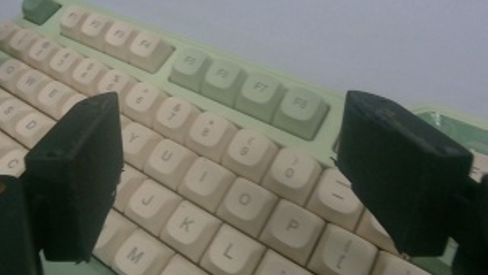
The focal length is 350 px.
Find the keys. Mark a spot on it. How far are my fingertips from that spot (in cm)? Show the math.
Where the fingertips would meet: at (234, 138), depth: about 11.2 cm
Keys: at (204, 159), depth: about 14.3 cm
Forward = object depth - fingertip depth = 14.3 - 11.2 = 3.1 cm
Right of the fingertips: about -1.0 cm
Down from the fingertips: about 1.0 cm
Distance = sqrt(forward^2 + right^2 + down^2) = sqrt(3.1^2 + (-1.0)^2 + 1.0^2) = 3.4 cm
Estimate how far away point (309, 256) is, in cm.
11.9
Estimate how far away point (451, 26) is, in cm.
21.0
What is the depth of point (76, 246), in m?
0.07
